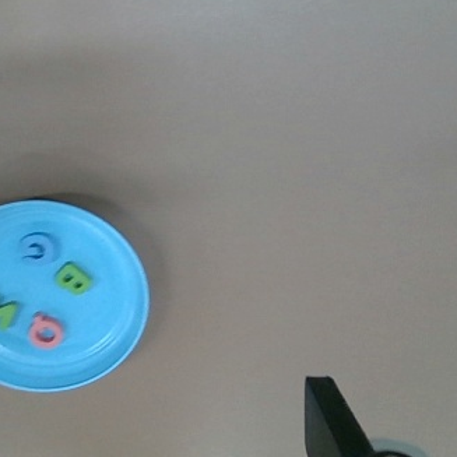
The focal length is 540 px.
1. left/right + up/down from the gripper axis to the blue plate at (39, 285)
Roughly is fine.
left by 0.12 meters, then down by 0.07 meters
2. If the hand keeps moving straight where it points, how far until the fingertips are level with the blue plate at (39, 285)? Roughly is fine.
0.35 meters
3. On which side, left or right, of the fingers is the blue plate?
left
